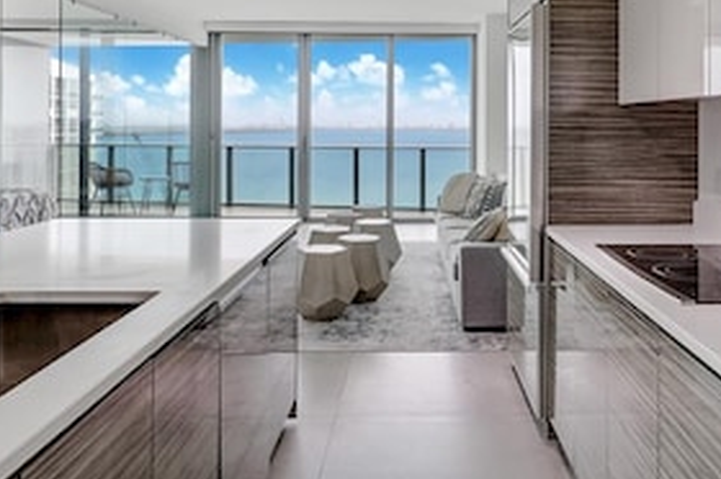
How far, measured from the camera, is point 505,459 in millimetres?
3087

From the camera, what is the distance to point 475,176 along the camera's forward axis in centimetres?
767

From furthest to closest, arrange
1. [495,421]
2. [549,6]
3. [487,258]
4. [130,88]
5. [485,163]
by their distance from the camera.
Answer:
[485,163] > [130,88] > [487,258] > [495,421] > [549,6]

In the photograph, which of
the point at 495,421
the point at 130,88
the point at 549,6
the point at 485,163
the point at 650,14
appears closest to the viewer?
the point at 650,14

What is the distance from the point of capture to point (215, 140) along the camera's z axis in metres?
9.12

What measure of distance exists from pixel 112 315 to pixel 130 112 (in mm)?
5626

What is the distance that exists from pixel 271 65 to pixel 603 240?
7.18m

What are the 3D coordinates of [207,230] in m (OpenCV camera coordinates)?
(-0.62, -0.06, 3.08)

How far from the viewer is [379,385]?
3.95 m

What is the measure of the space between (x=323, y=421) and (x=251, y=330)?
1163 mm

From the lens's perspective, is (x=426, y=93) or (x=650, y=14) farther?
(x=426, y=93)

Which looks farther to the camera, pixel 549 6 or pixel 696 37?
pixel 549 6

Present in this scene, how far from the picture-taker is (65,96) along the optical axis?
18.9ft

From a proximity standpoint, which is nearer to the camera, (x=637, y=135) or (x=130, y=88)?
(x=637, y=135)

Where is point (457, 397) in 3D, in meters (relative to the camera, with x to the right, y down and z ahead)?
(0.50, 0.77, 3.75)

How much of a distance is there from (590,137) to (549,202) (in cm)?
33

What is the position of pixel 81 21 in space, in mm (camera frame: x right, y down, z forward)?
(-2236, -1788, 5847)

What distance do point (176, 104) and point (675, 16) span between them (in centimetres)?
706

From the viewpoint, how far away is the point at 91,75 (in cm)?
615

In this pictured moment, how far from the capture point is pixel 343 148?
9.39 m

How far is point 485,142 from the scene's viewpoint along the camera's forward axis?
8412mm

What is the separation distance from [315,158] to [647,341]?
25.3 ft

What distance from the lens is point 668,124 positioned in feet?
9.72
